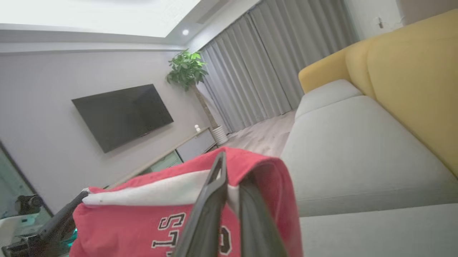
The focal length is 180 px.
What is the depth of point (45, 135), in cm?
177.1
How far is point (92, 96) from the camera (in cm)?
218.9
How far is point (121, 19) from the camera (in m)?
2.425
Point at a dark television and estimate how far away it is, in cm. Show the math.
Position in the image: (121, 114)
Opposite edges: (113, 91), (135, 139)
Size in pixels = sqrt((135 - 113)**2 + (139 - 91)**2) = 53 px
Actual size ~ 73.4 cm
Distance = focal length * actual size / size in pixels = 180 * 73.4 / 53 = 249.3 cm
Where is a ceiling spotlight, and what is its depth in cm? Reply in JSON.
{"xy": [185, 32], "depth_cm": 362.6}
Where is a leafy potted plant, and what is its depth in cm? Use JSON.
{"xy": [186, 70], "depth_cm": 335.7}
